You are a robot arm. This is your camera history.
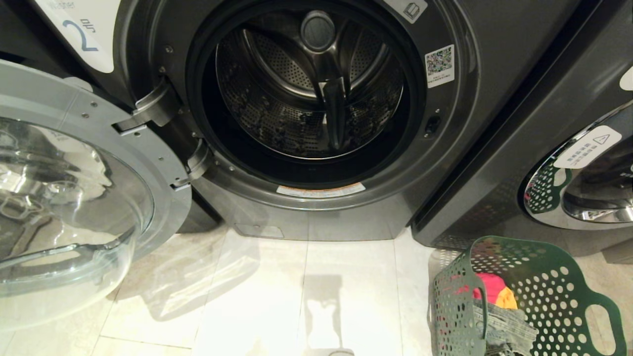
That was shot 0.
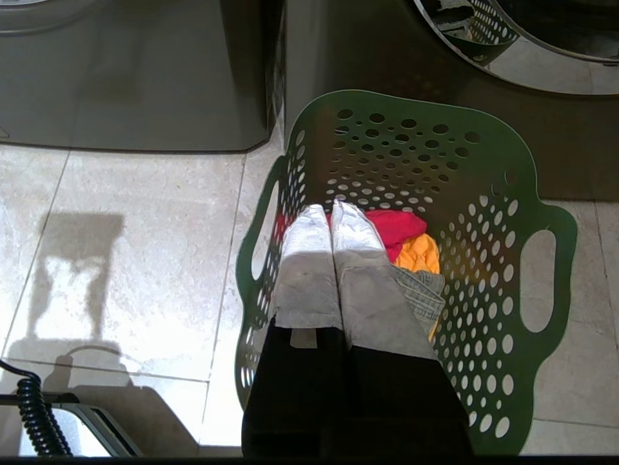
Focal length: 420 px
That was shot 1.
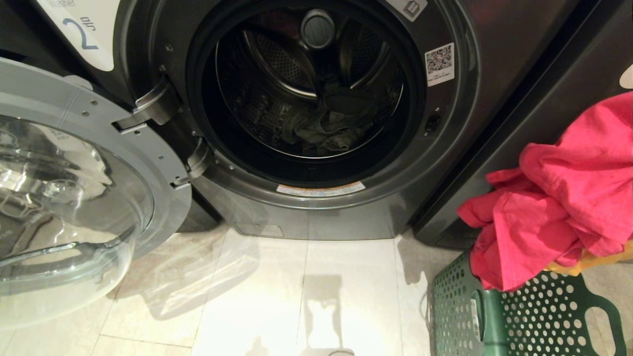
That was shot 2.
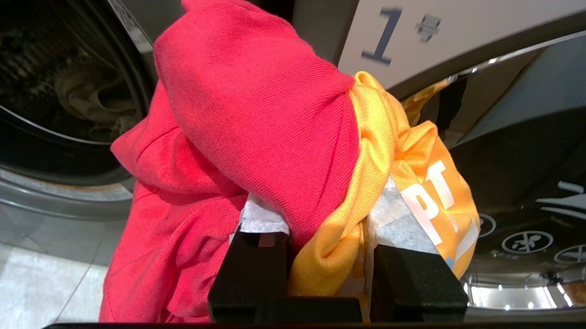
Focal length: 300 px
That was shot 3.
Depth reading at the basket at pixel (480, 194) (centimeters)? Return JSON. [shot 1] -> {"result_cm": 53.7}
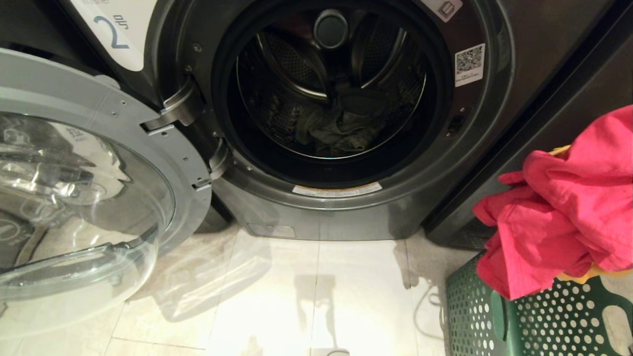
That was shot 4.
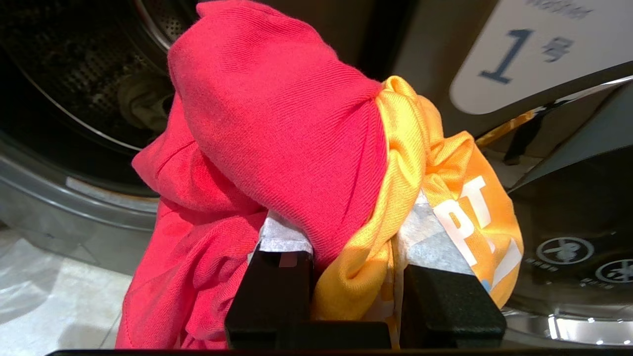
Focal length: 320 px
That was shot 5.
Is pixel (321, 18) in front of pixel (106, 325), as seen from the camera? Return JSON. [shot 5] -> {"result": true}
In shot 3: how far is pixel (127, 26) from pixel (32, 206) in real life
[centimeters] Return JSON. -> {"result_cm": 47.1}
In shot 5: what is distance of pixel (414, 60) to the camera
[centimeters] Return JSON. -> {"result_cm": 24.0}
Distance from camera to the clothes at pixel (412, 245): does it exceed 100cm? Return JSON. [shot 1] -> {"result": false}
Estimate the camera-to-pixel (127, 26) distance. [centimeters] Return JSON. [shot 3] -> {"result_cm": 27.4}
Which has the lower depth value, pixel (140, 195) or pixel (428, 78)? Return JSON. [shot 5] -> {"result": "pixel (428, 78)"}
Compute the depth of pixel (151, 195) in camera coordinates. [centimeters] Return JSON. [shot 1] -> {"result_cm": 76.1}
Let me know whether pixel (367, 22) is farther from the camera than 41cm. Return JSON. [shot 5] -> {"result": false}
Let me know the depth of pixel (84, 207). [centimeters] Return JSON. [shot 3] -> {"result_cm": 54.1}
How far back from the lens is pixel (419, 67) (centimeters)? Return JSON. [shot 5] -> {"result_cm": 24.1}
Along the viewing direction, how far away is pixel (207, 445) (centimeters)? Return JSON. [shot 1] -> {"result_cm": 61.9}
